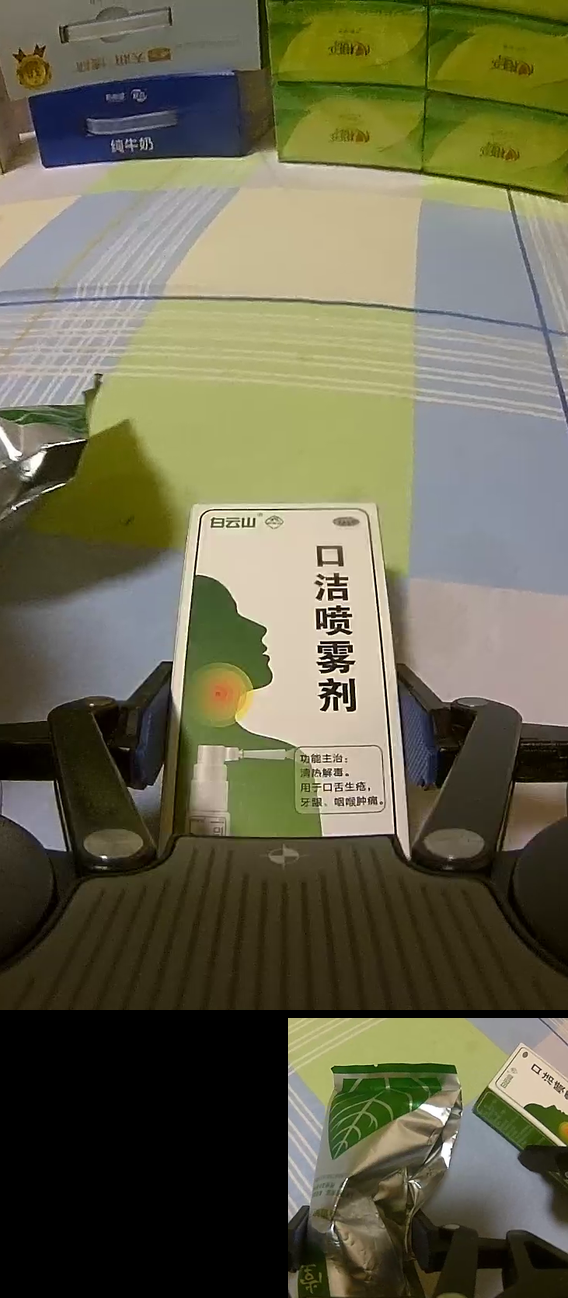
the foil bag at (385, 1139) z-depth - 5.0 inches
depth to the point at (514, 1279) - 3.0 inches
the foil bag at (385, 1139) to the spray box at (551, 1110) dist - 4.7 inches
depth of the point at (485, 1152) - 8.2 inches
viewer distance to the point at (345, 1177) - 4.6 inches
the spray box at (551, 1110) or the point at (493, 1064) in front - the spray box at (551, 1110)
camera-to-point at (465, 1093) distance - 8.7 inches
the point at (347, 1279) camera distance - 4.3 inches
